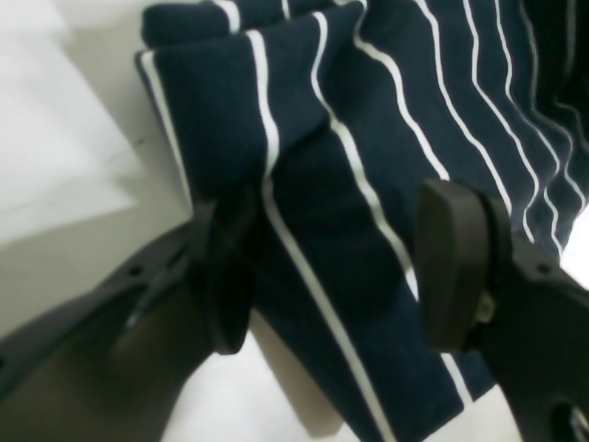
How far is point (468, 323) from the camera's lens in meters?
0.084

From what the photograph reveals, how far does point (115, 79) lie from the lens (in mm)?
111

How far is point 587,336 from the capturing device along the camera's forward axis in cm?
6.0

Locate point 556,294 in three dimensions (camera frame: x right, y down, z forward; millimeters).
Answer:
(47, 13, 66)

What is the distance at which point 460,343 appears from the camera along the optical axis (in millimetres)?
87

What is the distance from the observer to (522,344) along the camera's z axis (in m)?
0.074

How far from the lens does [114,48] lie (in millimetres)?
112

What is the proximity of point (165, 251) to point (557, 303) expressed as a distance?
3.03 inches

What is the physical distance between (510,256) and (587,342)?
2.2 cm

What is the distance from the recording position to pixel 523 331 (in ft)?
0.241

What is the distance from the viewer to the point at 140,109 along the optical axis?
0.358ft

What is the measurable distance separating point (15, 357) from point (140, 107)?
6.9 centimetres

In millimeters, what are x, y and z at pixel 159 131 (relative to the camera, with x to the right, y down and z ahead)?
(-34, -23, 109)

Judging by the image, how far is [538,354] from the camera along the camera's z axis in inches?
2.76

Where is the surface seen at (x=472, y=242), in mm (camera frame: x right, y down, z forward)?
(36, 4, 78)
